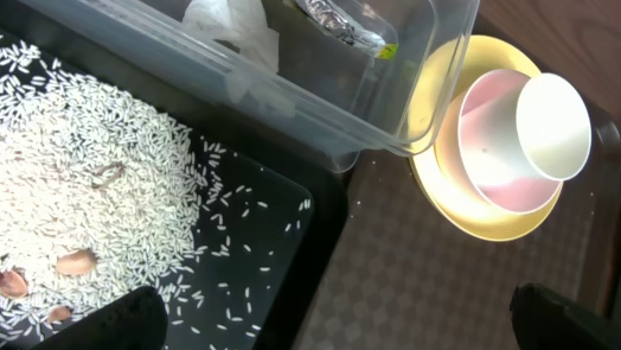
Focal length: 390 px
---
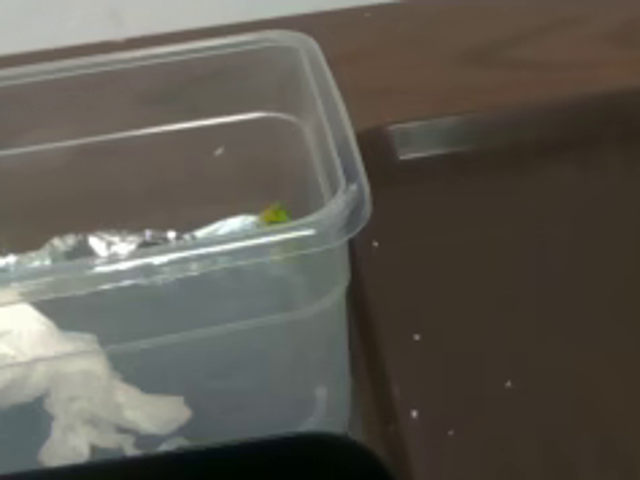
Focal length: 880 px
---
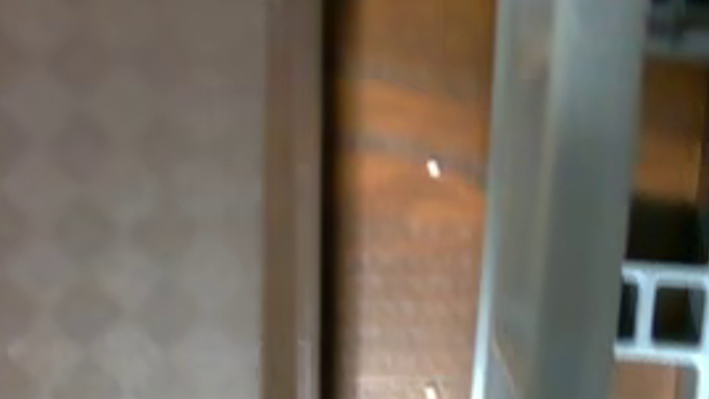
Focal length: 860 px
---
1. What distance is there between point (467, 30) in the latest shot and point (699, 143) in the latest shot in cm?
5.5
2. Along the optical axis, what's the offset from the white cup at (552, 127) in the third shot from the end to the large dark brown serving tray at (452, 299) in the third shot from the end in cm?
5.3
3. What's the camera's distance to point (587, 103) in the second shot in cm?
45.0
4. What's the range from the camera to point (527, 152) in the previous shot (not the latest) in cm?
43.8
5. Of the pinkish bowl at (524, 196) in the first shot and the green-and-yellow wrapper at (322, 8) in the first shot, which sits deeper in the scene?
pinkish bowl
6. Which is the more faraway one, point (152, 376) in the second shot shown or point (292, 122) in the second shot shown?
point (292, 122) in the second shot shown
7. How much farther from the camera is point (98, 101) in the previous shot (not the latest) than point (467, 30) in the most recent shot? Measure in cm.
15.2
